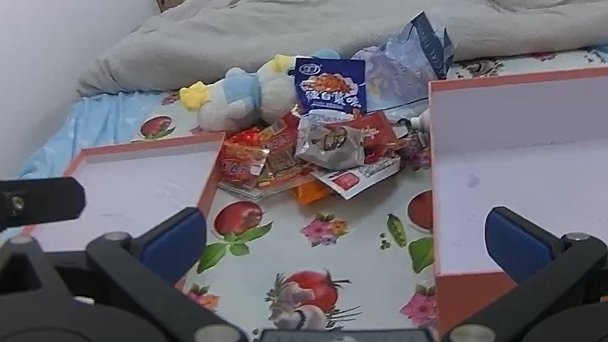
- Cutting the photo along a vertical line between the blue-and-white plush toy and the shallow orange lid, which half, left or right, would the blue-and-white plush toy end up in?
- Right
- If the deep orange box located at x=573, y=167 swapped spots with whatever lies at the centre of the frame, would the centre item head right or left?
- Right
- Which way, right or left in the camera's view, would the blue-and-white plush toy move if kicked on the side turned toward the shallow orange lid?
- Right
